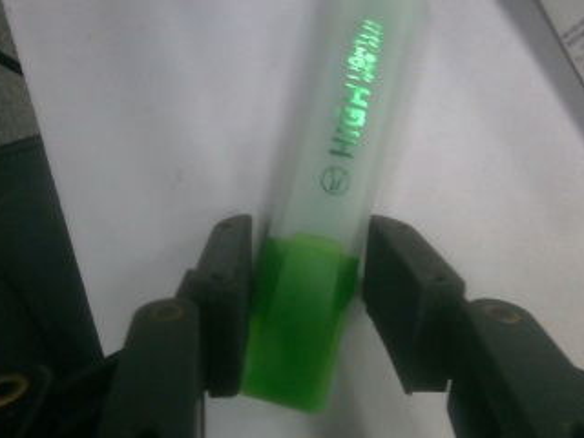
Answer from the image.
nearer item, the spot at pixel column 33, row 172 vs the spot at pixel column 340, row 267 ... The spot at pixel column 340, row 267.
distance the green highlighter at column 342, row 137 to the spot at pixel column 349, row 340 ... 5.4 cm.
measured distance the spot at pixel column 340, row 267 to the spot at pixel column 577, row 387 ... 4.5 cm.
the green highlighter at column 342, row 137 depth ... 10.4 cm.
the spot at pixel column 407, row 400 depth from viewpoint ... 10.7 cm.
the spot at pixel column 577, row 387 depth from viewpoint ... 5.2 cm.
the spot at pixel column 33, row 172 to the spot at pixel column 426, row 84 straight line ... 24.9 cm.
